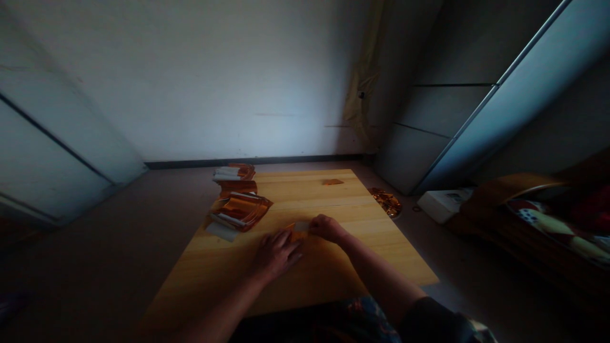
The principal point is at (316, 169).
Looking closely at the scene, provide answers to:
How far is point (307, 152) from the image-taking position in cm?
179.8

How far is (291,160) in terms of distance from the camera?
1889 millimetres

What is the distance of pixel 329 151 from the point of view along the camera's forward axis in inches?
77.11

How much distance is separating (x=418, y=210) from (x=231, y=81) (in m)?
2.148

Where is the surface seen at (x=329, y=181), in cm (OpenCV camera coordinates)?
(5.9, 7.5, 69.3)

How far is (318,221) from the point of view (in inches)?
16.80

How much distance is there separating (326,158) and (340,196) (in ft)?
4.621

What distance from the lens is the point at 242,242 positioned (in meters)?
0.405

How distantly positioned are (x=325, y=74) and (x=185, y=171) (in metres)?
1.905

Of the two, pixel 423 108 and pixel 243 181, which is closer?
pixel 243 181

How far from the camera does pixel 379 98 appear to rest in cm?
152.1

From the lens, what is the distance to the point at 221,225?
44.6 cm

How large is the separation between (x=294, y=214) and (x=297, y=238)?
103mm

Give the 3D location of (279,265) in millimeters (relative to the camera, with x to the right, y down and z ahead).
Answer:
(-82, 278, 328)

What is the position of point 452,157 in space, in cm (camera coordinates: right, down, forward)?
(97.6, -11.7, 107.8)

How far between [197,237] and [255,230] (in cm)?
16.5

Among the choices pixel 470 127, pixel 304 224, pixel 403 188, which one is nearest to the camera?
pixel 304 224

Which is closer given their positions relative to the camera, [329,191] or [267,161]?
[329,191]

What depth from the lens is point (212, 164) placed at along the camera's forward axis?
1.719 m

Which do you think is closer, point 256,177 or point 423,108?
point 256,177

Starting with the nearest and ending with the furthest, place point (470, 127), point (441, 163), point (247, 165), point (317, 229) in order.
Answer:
1. point (317, 229)
2. point (247, 165)
3. point (470, 127)
4. point (441, 163)

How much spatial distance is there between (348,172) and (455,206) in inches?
34.42

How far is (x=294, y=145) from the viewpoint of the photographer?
169.6 centimetres
